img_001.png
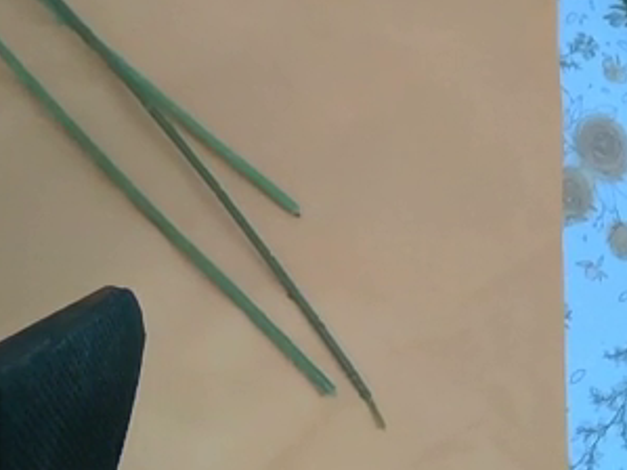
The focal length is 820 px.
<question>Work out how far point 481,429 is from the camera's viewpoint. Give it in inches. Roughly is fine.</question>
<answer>Estimated at 15 inches.</answer>
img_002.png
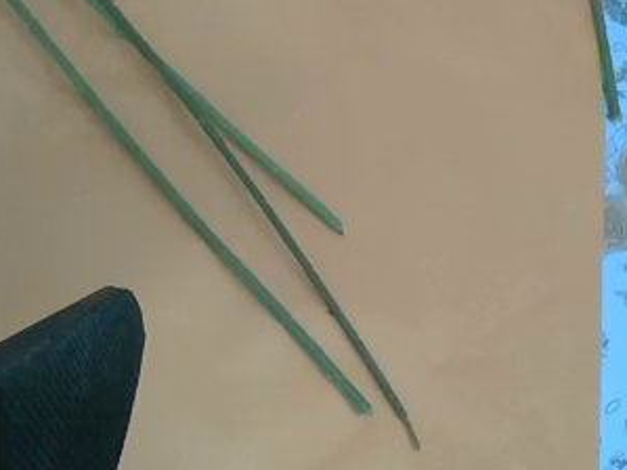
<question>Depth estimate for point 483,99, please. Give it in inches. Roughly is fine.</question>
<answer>17 inches, roughly.</answer>
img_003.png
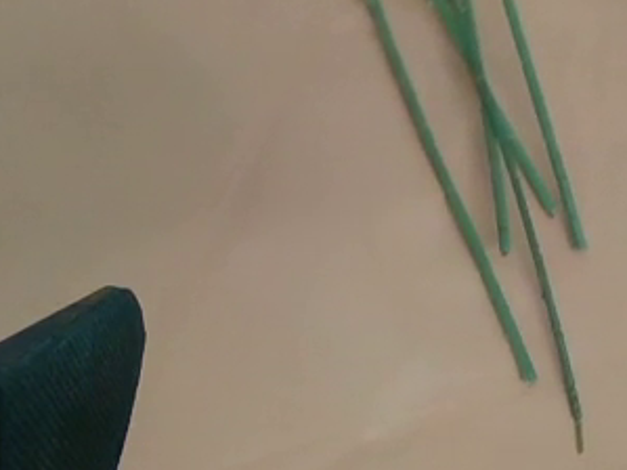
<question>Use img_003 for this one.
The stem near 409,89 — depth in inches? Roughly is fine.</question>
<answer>14 inches.</answer>
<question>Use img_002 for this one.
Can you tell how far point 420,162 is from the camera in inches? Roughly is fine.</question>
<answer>The depth is 16 inches.</answer>
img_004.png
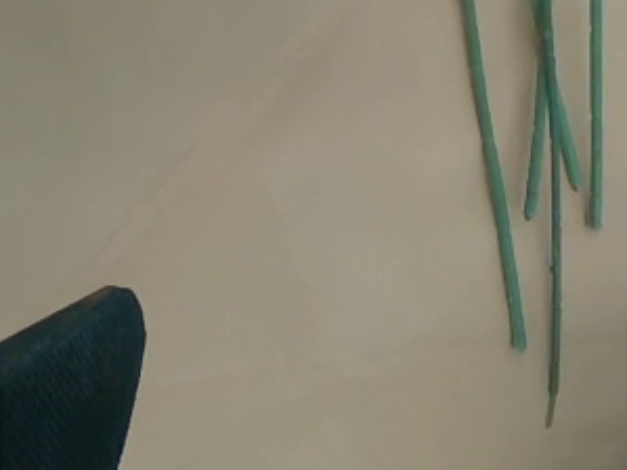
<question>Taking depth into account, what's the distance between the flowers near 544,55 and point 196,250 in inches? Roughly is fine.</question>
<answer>~7 inches</answer>
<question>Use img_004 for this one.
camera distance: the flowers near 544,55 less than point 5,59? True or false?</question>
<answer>false</answer>
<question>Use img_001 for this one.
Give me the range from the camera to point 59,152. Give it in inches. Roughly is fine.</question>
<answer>It's roughly 14 inches from the lens.</answer>
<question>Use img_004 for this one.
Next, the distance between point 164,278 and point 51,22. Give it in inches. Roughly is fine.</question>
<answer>Looks like 4 inches.</answer>
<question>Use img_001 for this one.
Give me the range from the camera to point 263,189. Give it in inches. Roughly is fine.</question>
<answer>15 inches, roughly.</answer>
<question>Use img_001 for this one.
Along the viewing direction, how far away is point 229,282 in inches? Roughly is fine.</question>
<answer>It's 14 inches away.</answer>
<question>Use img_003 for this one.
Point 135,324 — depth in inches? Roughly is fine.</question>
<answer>It's roughly 6 inches from the lens.</answer>
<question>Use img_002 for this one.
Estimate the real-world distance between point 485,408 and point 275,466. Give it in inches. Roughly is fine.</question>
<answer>4 inches</answer>
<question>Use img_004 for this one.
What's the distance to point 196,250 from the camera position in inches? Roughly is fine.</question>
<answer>The depth is 12 inches.</answer>
